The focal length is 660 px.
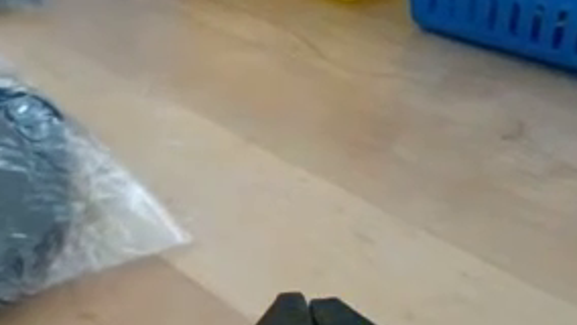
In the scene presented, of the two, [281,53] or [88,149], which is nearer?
[88,149]

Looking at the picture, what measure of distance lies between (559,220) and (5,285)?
0.404 feet

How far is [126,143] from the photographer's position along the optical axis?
181mm

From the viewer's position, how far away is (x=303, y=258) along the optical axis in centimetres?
14.3

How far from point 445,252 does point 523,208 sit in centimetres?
2.8

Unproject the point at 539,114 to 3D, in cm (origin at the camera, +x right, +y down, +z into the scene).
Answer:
(7.2, -1.4, 19.9)

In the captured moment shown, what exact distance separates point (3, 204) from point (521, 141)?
0.14m

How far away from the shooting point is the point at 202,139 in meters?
0.18

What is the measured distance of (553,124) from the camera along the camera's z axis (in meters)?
0.19

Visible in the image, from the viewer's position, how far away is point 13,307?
0.12 m

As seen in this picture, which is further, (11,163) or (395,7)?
(395,7)

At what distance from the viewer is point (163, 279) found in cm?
13.6

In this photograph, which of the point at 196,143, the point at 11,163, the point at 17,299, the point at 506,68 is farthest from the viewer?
the point at 506,68

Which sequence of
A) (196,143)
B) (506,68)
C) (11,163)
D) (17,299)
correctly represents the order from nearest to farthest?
1. (17,299)
2. (11,163)
3. (196,143)
4. (506,68)

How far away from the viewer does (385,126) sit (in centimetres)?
19.1

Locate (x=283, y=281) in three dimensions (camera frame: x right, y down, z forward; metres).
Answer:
(-0.001, 0.025, 0.137)

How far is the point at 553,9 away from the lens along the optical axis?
7.92 inches

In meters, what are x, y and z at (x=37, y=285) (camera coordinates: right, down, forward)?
(-0.051, 0.025, 0.128)

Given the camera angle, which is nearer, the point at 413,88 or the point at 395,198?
the point at 395,198

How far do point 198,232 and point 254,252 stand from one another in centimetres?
1.5

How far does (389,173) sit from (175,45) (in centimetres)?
10.2

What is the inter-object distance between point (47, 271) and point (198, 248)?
3.3 centimetres

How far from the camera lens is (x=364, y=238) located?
15.0 centimetres
